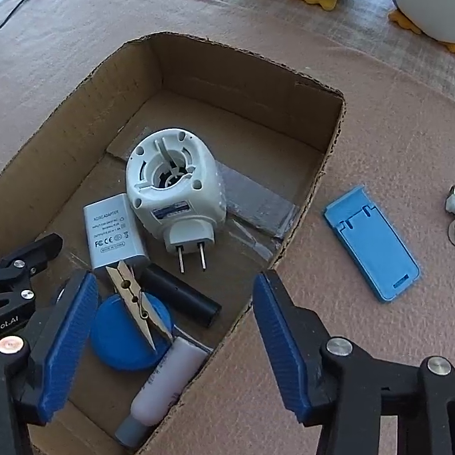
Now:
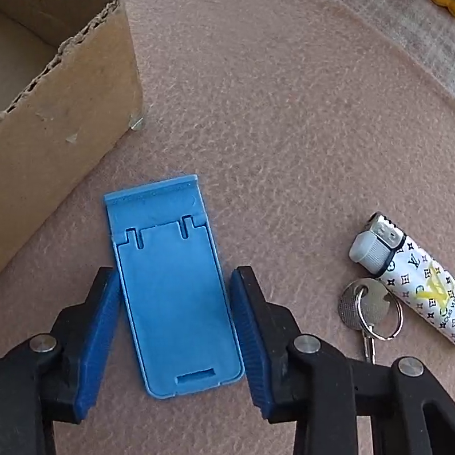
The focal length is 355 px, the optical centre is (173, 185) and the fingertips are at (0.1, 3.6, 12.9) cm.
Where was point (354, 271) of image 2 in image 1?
[450, 217]
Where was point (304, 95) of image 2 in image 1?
[402, 134]
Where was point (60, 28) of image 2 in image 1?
[271, 113]
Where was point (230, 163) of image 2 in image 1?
[379, 176]
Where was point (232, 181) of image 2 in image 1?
[383, 185]
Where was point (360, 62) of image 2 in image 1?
[422, 107]
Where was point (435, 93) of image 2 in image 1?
out of view
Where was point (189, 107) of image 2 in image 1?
[350, 151]
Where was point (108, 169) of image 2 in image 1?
[322, 191]
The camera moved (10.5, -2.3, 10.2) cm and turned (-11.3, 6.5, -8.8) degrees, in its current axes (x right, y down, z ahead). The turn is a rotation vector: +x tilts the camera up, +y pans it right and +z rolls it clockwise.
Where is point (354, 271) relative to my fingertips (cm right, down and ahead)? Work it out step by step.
Match in image 1: (450, 217)
Lens distortion: too large to triangulate
Estimated depth: about 12.4 cm
Right of the camera: about 7.1 cm
Down from the camera: about 3.4 cm
From the fingertips = (right, down, depth) - fingertips = (7.1, 3.4, 12.4) - (0.1, 3.6, 12.9) = (7.0, -0.2, -0.5) cm
Between the fingers? no
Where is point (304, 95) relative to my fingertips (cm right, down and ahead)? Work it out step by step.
Match in image 1: (402, 134)
Lens distortion: too large to triangulate
Estimated depth: about 14.8 cm
Right of the camera: about 5.9 cm
Down from the camera: about -4.0 cm
From the fingertips = (right, down, depth) - fingertips = (5.9, -4.0, 14.8) - (0.1, 3.6, 12.9) = (5.8, -7.6, 1.9) cm
Between the fingers? no
